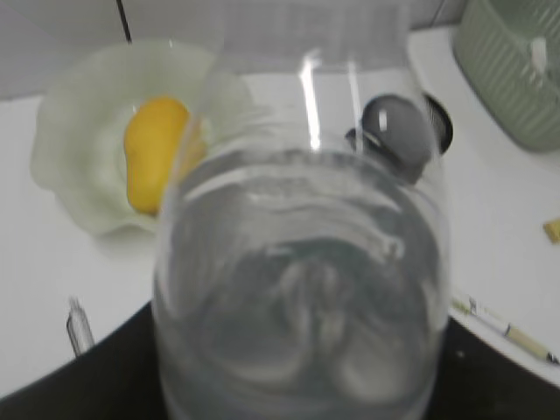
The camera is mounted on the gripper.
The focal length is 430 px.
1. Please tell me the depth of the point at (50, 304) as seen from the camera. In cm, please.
36.9 cm
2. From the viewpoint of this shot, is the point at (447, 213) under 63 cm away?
Yep
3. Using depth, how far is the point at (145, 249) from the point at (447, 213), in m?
0.301 m
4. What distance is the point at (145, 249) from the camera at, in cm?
39.8 cm
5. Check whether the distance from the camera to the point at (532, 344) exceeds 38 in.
Nope
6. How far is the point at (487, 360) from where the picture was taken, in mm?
78 mm
